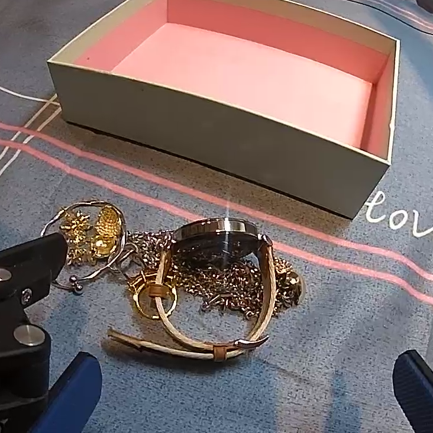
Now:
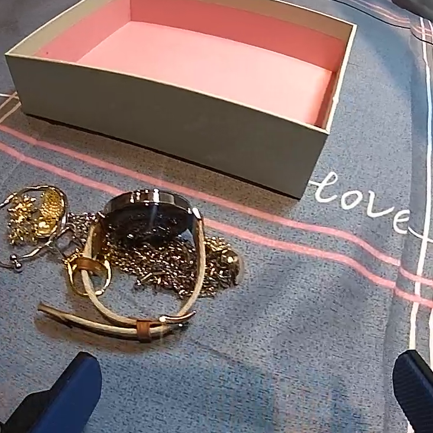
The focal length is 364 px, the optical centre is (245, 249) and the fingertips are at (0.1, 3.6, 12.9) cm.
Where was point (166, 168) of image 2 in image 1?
[222, 186]
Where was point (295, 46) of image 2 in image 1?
[336, 57]
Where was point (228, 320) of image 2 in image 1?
[292, 339]
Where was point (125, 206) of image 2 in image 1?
[196, 234]
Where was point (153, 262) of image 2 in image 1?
[219, 283]
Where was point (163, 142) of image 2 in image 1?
[217, 159]
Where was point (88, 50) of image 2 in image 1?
[126, 55]
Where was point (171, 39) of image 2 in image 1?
[208, 44]
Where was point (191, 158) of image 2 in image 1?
[246, 176]
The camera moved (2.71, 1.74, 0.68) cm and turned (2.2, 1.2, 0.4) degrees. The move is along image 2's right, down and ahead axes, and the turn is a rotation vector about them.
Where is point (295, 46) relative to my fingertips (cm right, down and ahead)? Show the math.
Match in image 1: (336, 57)
Lens distortion: too large to triangulate
Estimated depth ≈ 26.0 cm
Right of the camera ≈ 4.1 cm
Down from the camera ≈ -16.4 cm
From the fingertips = (right, down, depth) - fingertips = (4.1, -16.4, 26.0) - (0.1, 3.6, 12.9) = (4.0, -20.0, 13.1) cm
Between the fingers? no
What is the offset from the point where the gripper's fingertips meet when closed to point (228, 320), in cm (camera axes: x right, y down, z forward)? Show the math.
Match in image 1: (292, 339)
Lens distortion: small
Without the rotation = (292, 339) rotated by (-2.2, -1.2, -0.4) degrees = (285, 353)
Disparity in x = 285 - 228 = 57 px
Pixels from centre = 285 - 245 = 40 px
Depth = (focal length × move right - pixels from centre × move ahead) / disparity = (364 × 2.71 - 40 × 0.68) / 57 = (986.44 - 27.2) / 57 = 959.24 / 57 = 16.8 cm
Right of the camera = (x - centre x) × depth / focal length = (228 - 245) × 16.8 / 364 = -0.8 cm
Down from the camera = (y - centre y) × depth / focal length = (320 - 249) × 16.8 / 364 = 3.3 cm
From the fingertips = (right, down, depth) - fingertips = (-0.8, 3.3, 16.8) - (0.1, 3.6, 12.9) = (-0.9, -0.3, 3.9) cm
Between the fingers? no
